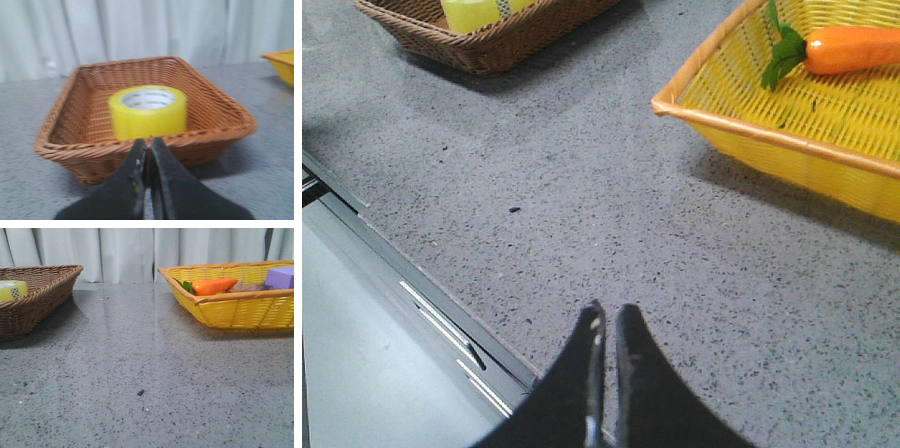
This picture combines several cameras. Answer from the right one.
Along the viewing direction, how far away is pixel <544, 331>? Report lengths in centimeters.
28.5 cm

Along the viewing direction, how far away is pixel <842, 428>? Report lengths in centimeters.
22.7 cm

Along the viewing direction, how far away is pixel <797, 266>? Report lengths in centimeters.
29.4 cm

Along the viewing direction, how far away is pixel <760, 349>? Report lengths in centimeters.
25.9 cm

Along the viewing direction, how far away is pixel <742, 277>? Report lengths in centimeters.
29.3 cm

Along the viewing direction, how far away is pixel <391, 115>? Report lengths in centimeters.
48.5 cm

